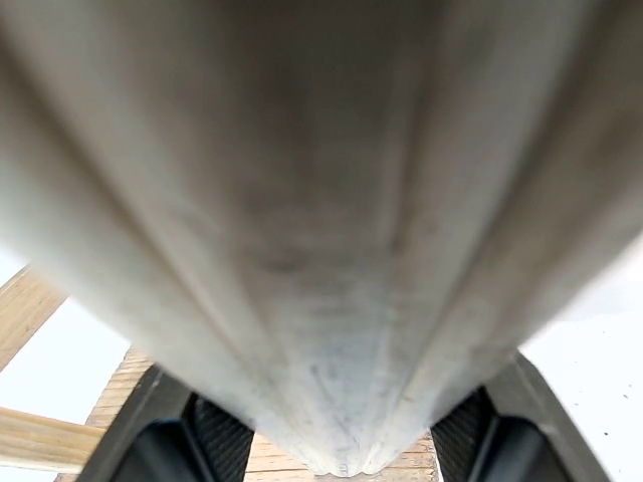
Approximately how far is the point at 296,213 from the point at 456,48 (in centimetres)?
2.7

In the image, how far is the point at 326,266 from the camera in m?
0.05

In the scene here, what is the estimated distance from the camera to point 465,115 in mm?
38

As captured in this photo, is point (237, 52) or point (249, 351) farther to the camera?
point (249, 351)

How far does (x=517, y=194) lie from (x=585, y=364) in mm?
226

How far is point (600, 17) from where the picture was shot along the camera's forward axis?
3.4 centimetres

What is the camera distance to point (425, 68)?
36mm

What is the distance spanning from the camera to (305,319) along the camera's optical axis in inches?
2.01

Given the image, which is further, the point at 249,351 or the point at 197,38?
the point at 249,351

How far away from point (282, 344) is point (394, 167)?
0.115 ft

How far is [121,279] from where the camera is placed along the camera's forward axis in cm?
4.9

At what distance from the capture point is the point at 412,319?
51mm

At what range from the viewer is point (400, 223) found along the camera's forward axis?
4.4cm

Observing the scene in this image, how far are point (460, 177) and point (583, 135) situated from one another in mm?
17

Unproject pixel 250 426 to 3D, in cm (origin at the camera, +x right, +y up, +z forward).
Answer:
(-1.9, -3.8, 7.0)

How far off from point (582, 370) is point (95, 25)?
10.66 inches

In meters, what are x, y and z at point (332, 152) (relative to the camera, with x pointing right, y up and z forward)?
(0.000, 0.014, 0.040)

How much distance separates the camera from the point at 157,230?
0.05 metres

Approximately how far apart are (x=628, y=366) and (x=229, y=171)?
0.27m

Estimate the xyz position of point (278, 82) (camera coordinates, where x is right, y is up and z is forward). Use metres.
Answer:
(-0.006, 0.021, 0.036)
